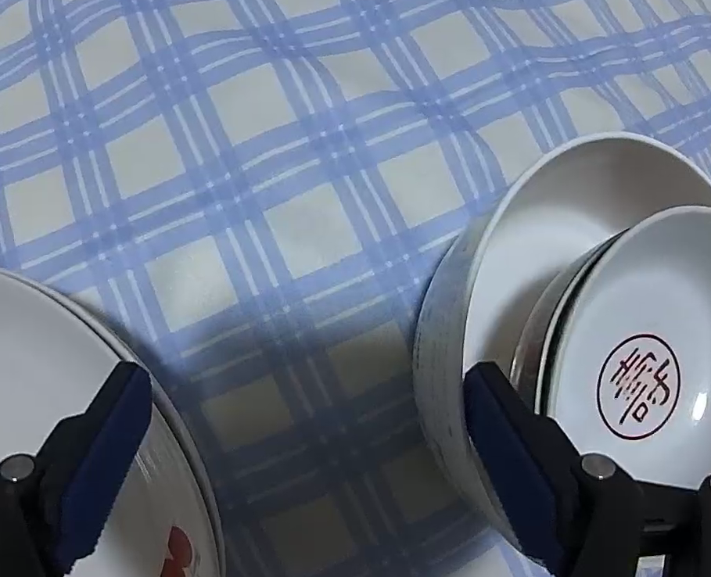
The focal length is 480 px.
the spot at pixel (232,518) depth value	0.160m
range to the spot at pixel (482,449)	0.106m
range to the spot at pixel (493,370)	0.113m
